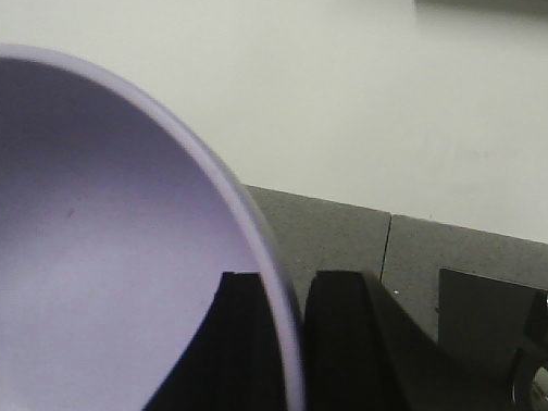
Camera-wise, the surface at <375, 336> or the surface at <91, 302>, which is closer?
the surface at <375, 336>

Next: the surface at <233, 266> or the surface at <265, 13>, which is closer to the camera?
the surface at <233, 266>

Please report the distance between the lens and the surface at <48, 341>. Report lengths in centimetres.
approximately 16.9 cm

Has the surface at <29, 14> got more than 200 cm of space between it and the camera?
no

Depth of the surface at <214, 238> from the viewer? Report lengths in centimetres.
approximately 14.3 cm

Give the 3D distance separating the surface at <214, 238> and the surface at <29, 14>. Report lengths in centimetres.
approximately 68.1 cm

what is distance between the surface at <233, 266> and the surface at <91, 302>
Report lengths in centimetres.
approximately 5.2 cm

